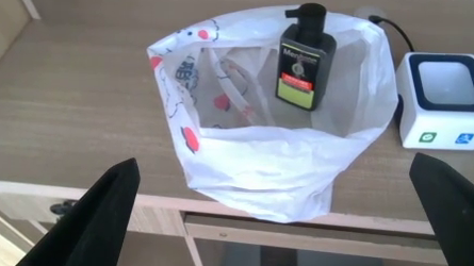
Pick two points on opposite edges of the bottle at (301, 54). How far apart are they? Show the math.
True span ~ 6.5 cm
Endpoints: (279, 50), (331, 60)
Span in pixels = sqrt((331 - 279)**2 + (60 - 50)**2) = 53 px
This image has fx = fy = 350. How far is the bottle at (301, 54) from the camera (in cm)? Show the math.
Depth = focal length * true span / span in pixels = 350 * 6.5 / 53 = 42.9 cm
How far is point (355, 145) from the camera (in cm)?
37.2
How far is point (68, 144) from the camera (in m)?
0.461
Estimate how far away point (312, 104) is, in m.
0.478
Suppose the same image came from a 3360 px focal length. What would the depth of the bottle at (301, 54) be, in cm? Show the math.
Depth = focal length * true span / span in pixels = 3360 * 6.5 / 53 = 412.1 cm
